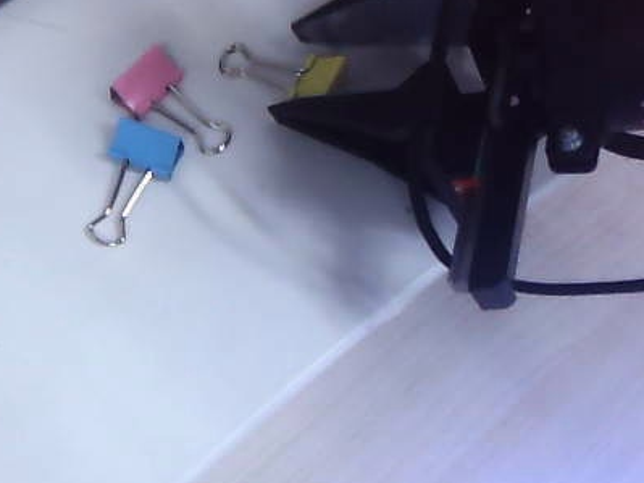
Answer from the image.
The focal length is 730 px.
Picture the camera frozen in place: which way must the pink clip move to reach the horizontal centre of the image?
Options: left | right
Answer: right
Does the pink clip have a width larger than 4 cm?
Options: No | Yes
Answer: No
